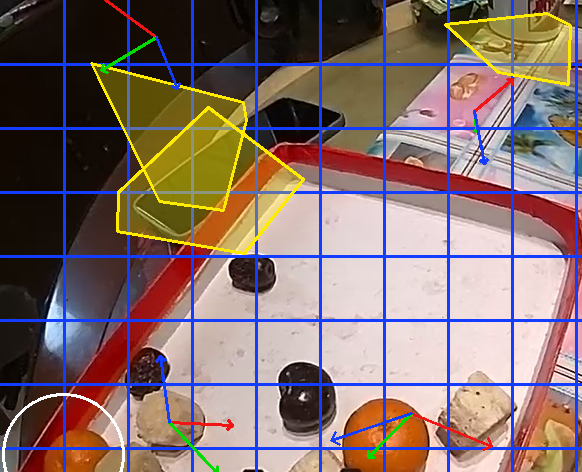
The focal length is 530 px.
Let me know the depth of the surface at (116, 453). Roughly 20.5 cm.
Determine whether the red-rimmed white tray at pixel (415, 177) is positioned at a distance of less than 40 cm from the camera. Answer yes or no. Yes
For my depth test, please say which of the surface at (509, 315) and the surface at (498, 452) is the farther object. It would be the surface at (509, 315).
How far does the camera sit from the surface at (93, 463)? I'd say 21.5 cm.
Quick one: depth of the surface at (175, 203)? Roughly 37.8 cm.
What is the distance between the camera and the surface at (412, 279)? It's roughly 28.2 cm from the lens.
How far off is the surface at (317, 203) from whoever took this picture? 34.4 cm.
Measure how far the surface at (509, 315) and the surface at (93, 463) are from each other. Best guess: 21.8 cm.
